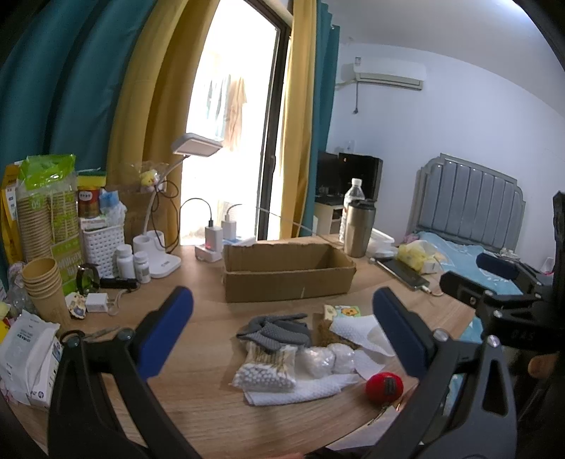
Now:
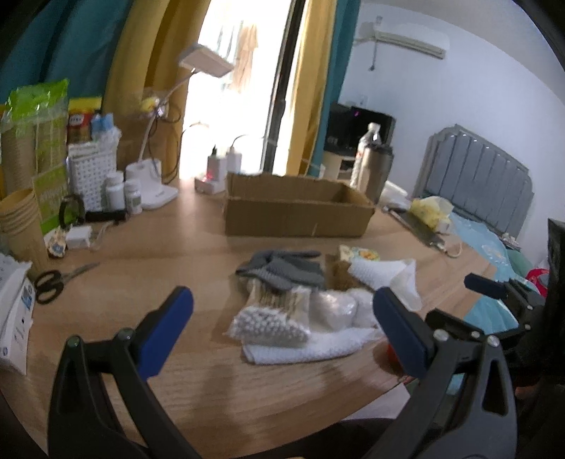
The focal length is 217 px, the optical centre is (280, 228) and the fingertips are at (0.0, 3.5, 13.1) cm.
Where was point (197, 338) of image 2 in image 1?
[209, 387]
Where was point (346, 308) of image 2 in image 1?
[325, 361]
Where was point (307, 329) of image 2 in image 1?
[293, 379]
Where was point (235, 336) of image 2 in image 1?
[238, 385]
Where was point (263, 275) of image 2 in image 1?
[257, 338]
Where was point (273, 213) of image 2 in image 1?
[265, 284]
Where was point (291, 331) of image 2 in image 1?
[281, 381]
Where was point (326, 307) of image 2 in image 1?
[309, 361]
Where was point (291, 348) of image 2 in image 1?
[282, 393]
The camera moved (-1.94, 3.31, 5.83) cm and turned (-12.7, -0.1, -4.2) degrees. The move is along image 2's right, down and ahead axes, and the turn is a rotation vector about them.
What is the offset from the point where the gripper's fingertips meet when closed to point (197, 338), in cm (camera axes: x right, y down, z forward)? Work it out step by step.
In image 1: (209, 387)
Lens distortion: too large to triangulate
Depth ≈ 17.5 cm
Right of the camera ≈ -7.8 cm
Down from the camera ≈ 10.4 cm
From the fingertips = (right, down, depth) − fingertips = (-7.8, 10.4, 17.5) − (0.0, 3.5, 13.1) = (-7.8, 6.9, 4.4) cm
Between the fingers? no
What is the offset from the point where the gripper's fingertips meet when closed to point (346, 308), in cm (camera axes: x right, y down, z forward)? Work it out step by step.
In image 1: (325, 361)
Lens distortion: significant, but it mostly cancels in the depth
Without the rotation = (325, 361) rotated by (12.7, 0.1, 4.2) degrees = (314, 304)
Disparity in x = 314 − 346 = -32 px
Pixels from centre = 314 − 280 = 34 px
Depth = (focal length × move right − pixels from centre × move ahead) ÷ disparity = (217 × (-1.94) − 34 × 5.83) ÷ (-32) = (-420.98 − 198.22) ÷ (-32) = -619.2 ÷ (-32) = 19.4 cm
Right of the camera ≈ 6.4 cm
Down from the camera ≈ 7.8 cm
From the fingertips = (right, down, depth) − fingertips = (6.4, 7.8, 19.4) − (0.0, 3.5, 13.1) = (6.4, 4.3, 6.3) cm
Between the fingers? no
